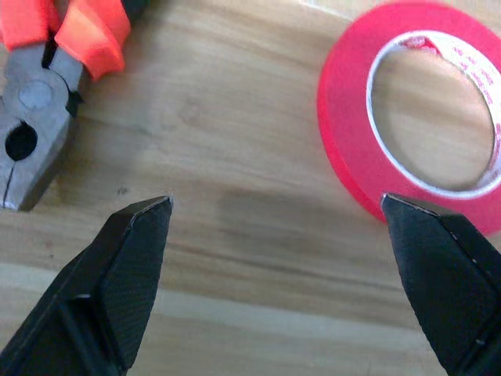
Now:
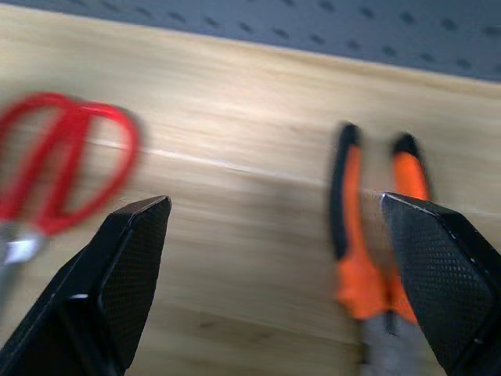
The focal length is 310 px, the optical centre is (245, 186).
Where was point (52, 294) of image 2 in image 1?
on the gripper
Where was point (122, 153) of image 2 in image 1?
out of view
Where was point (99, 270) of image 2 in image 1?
on the gripper
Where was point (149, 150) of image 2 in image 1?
out of view
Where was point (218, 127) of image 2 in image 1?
out of view
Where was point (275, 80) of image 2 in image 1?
out of view
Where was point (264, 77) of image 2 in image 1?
out of view
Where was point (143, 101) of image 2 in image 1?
out of view
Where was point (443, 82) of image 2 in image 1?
out of view
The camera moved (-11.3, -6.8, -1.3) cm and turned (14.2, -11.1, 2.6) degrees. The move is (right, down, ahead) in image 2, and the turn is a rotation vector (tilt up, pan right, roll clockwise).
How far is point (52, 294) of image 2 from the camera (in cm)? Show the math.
Match in image 1: it moves with the camera, so can't triangulate
Depth by eye ≈ 5.8 cm
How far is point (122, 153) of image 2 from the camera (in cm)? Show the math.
Match in image 1: out of view, so can't triangulate
Depth by eye ≈ 18.5 cm
